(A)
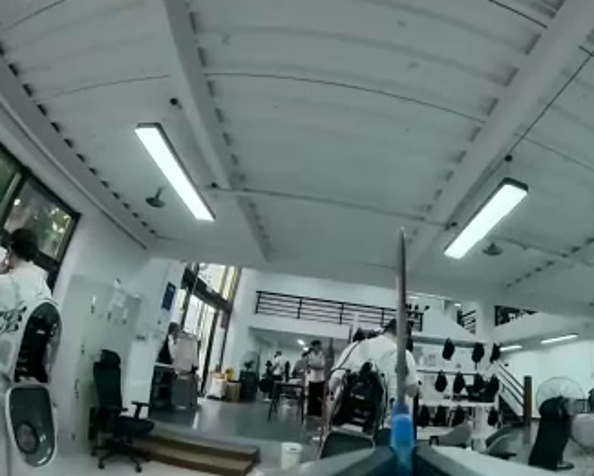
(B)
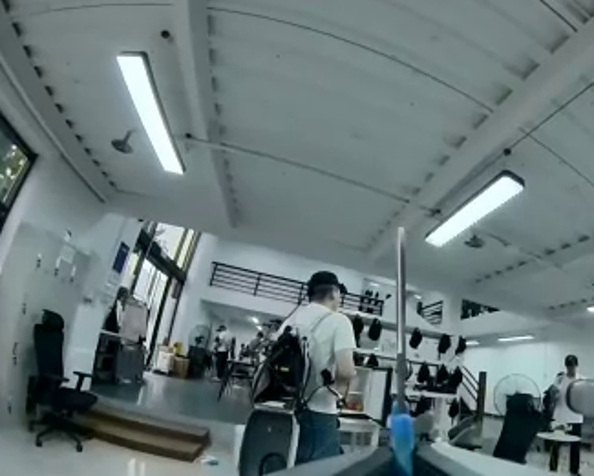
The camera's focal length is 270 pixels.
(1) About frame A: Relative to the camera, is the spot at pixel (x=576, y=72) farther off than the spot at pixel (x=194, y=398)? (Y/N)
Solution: N
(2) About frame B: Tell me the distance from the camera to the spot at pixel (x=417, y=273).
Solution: Looks like 3.58 metres.
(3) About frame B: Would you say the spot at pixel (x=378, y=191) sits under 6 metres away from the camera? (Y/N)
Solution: Y
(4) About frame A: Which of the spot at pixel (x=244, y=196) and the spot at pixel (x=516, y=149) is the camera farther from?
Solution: That's the spot at pixel (x=244, y=196).
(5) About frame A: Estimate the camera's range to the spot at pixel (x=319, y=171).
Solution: About 2.36 metres from the camera.
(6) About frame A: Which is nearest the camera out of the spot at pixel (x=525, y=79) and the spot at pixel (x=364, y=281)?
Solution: The spot at pixel (x=525, y=79), by the look of it.
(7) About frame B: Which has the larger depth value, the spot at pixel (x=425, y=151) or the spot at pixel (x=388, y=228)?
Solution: The spot at pixel (x=388, y=228).
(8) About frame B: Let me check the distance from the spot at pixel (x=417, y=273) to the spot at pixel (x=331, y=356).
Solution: 2.73 metres
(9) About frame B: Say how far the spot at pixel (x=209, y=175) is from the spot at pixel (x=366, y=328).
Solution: 2.20 metres or so.
